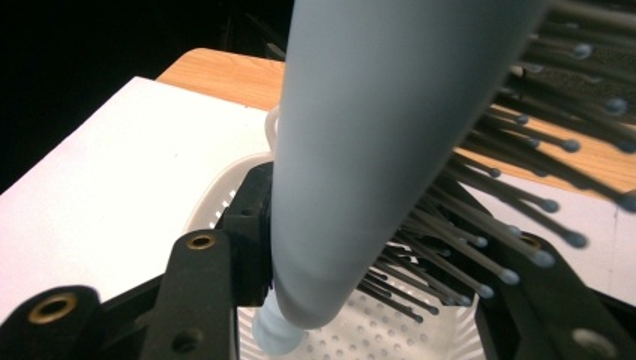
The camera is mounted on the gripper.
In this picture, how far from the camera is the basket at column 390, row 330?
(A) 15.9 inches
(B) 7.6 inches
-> B
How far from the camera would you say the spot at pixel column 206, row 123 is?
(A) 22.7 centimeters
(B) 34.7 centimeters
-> B
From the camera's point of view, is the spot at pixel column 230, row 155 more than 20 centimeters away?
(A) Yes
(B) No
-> A
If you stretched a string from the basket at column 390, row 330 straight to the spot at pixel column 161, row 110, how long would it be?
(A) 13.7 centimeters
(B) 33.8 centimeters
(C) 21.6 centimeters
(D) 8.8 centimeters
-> B
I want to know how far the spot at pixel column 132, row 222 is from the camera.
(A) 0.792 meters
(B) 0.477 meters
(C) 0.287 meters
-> C
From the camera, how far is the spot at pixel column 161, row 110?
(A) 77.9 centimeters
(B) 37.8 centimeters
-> B
